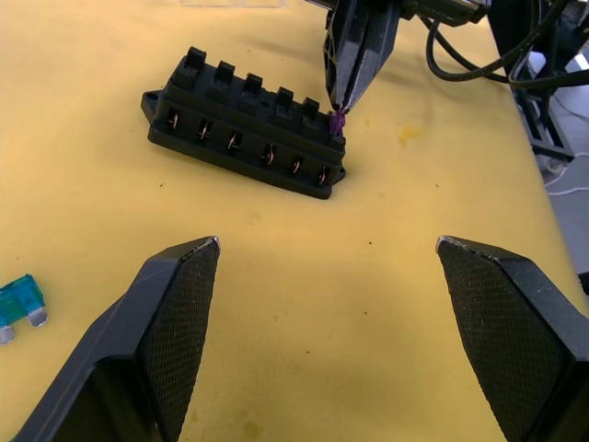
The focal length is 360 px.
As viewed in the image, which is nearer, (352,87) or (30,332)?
(30,332)

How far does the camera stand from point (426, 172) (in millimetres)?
205

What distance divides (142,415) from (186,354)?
0.016m

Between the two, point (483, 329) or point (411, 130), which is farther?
point (411, 130)

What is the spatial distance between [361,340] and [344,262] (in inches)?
1.34

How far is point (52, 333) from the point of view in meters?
0.116

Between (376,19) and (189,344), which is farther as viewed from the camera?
(376,19)

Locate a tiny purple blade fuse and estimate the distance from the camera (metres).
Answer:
(338, 121), 0.171 metres

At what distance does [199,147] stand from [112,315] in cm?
11.2

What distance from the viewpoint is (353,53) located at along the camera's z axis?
172mm

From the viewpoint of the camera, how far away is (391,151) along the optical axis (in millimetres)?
209

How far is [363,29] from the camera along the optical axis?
0.174 m

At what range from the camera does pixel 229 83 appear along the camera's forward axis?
0.166 metres

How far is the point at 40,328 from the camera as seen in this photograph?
0.116 m

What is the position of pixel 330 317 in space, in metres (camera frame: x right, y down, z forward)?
(0.015, 0.038, 0.142)

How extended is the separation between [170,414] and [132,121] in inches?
5.81

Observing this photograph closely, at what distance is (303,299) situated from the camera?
14.4 centimetres

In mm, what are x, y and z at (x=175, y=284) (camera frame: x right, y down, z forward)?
(-23, 13, 71)
